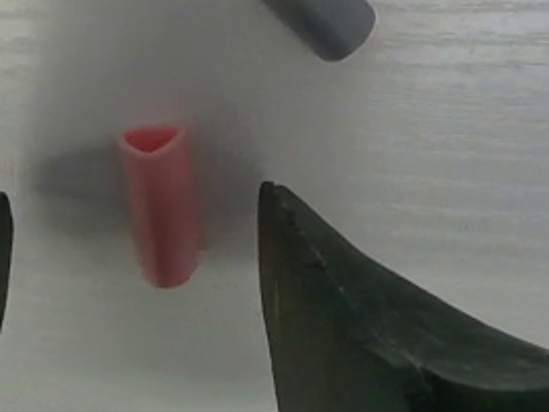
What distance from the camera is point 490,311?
0.18 meters

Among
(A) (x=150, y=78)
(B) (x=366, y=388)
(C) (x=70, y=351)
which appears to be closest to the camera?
(B) (x=366, y=388)

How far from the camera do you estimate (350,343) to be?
3.24 inches

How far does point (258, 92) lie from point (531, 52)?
0.161 ft

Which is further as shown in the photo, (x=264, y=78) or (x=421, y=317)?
(x=264, y=78)

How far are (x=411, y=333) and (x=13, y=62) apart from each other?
0.09 metres

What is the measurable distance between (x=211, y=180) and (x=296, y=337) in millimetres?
53

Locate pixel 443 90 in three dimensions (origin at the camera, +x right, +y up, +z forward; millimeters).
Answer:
(31, 21, 152)

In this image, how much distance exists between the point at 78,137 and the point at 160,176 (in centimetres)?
1.8

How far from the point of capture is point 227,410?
18.9 centimetres

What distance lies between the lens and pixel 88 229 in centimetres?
16.3

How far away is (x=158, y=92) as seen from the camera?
0.15m

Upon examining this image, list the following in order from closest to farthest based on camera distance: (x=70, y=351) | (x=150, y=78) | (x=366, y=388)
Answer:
(x=366, y=388), (x=150, y=78), (x=70, y=351)

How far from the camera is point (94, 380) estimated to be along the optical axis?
18.3cm

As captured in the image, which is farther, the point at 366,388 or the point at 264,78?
the point at 264,78

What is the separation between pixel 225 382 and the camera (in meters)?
0.18

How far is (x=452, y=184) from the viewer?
162mm

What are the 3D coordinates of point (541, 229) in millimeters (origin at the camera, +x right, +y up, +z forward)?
(52, -4, 169)

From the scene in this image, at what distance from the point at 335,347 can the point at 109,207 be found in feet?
0.27

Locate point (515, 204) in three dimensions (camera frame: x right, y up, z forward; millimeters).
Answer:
(46, 1, 165)

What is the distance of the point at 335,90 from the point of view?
0.493ft

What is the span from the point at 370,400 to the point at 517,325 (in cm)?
11.4
